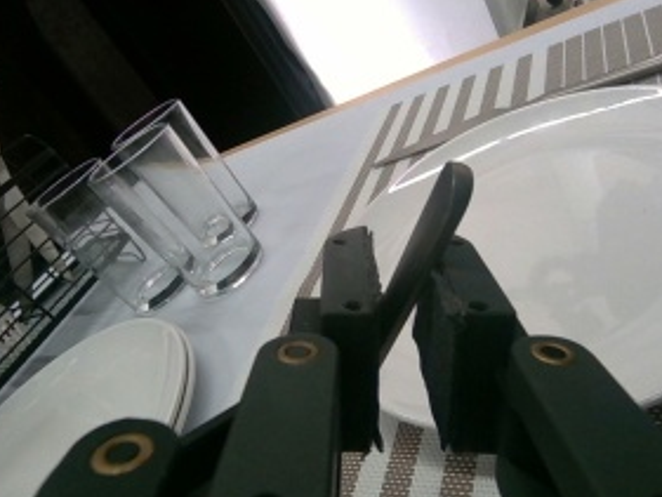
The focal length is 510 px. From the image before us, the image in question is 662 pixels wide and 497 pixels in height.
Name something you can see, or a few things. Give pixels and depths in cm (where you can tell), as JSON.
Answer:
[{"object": "white plate", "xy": [656, 222], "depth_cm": 19.7}, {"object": "handle", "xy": [434, 224]}]

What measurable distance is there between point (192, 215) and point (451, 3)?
1.642 m

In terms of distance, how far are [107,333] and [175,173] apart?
0.415 feet

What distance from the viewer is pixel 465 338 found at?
0.074 metres

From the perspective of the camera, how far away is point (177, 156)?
1.047ft

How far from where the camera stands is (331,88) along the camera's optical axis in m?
2.065

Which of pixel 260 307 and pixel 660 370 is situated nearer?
pixel 660 370

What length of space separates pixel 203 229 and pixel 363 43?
5.706 feet

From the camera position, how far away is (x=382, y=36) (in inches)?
72.61

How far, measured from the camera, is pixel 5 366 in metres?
0.382

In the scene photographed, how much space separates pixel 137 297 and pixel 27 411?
102 mm

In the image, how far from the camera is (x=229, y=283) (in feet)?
1.155

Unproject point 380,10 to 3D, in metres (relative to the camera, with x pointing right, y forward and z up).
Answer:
(0.175, 1.779, 0.838)

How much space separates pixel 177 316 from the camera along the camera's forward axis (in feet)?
1.208

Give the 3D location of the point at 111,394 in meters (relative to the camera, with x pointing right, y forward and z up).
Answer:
(-0.136, 0.323, -0.090)

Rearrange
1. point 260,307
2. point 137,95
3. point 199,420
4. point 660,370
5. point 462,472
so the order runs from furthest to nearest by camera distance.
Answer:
point 137,95
point 260,307
point 199,420
point 462,472
point 660,370

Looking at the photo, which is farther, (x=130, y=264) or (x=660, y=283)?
(x=130, y=264)

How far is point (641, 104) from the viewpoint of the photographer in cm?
24.1
